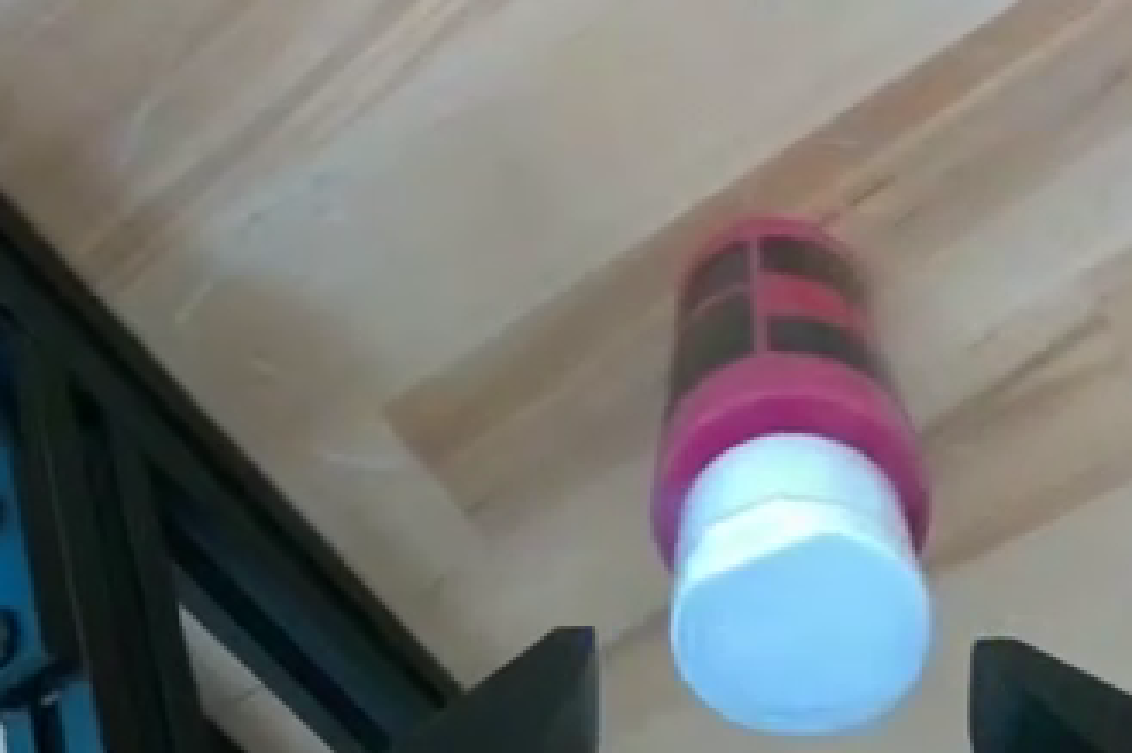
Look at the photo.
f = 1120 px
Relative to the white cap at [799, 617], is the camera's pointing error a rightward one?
No.

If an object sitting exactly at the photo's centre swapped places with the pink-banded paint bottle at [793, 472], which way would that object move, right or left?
Right.

